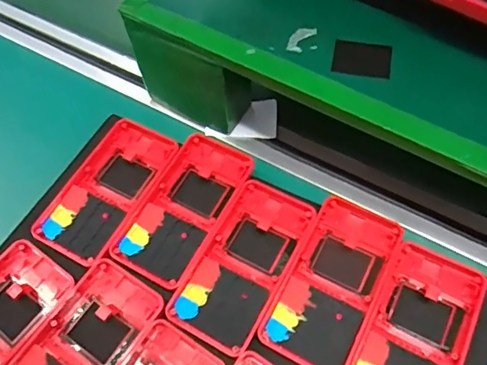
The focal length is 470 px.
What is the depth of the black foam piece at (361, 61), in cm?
32.3
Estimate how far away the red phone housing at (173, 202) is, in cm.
36.4
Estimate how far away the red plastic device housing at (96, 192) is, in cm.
37.5
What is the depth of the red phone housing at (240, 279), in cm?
33.9
